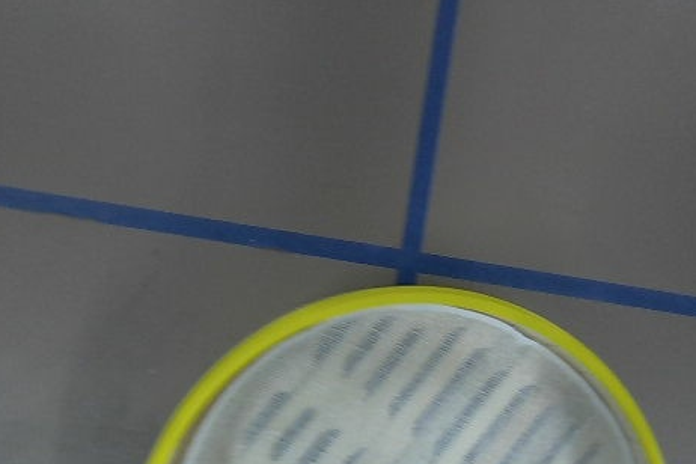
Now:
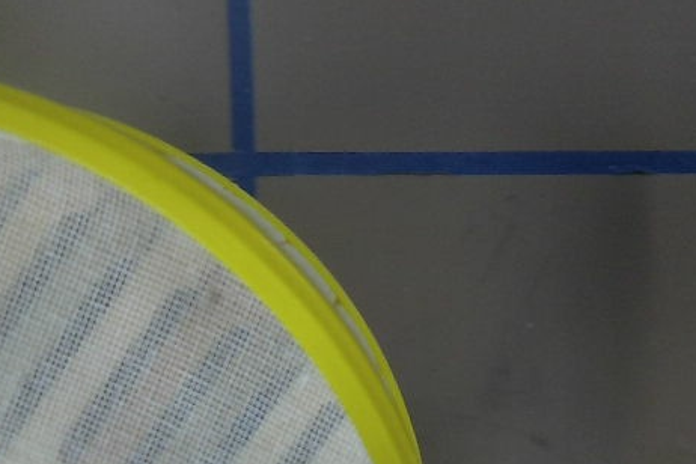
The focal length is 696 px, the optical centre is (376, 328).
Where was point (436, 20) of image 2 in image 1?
[106, 85]
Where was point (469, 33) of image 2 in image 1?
[134, 102]
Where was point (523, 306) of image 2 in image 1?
[149, 353]
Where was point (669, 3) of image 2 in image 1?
[318, 105]
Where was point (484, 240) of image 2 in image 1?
[121, 287]
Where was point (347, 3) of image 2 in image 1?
[28, 58]
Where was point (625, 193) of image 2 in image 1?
[258, 265]
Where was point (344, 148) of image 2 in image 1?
[4, 183]
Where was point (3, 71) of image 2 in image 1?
out of view
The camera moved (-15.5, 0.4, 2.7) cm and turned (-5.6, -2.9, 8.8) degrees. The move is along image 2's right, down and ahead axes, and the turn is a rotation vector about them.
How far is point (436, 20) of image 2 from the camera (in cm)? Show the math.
Match in image 1: (106, 85)
Lens distortion: small
With the camera's turn undone = (106, 85) rotated by (5.6, 2.9, -8.8) degrees = (97, 55)
Shift in x = 97 - 436 = -339 px
Pixels from centre = 97 - 376 = -279 px
Depth = (focal length * move right - pixels from centre * move ahead) / shift = (696 * (-15.5) - (-279) * 2.7) / (-339) = (-10788 - (-753.3)) / (-339) = -10034.7 / (-339) = 29.6 cm
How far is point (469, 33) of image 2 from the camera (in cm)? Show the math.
Match in image 1: (134, 102)
Lens distortion: small
With the camera's turn undone = (134, 102) rotated by (5.6, 2.9, -8.8) degrees = (128, 68)
Shift in x = 128 - 469 = -341 px
Pixels from centre = 128 - 376 = -248 px
Depth = (focal length * move right - pixels from centre * move ahead) / shift = (696 * (-15.5) - (-248) * 2.7) / (-341) = (-10788 - (-669.6)) / (-341) = -10118.4 / (-341) = 29.7 cm
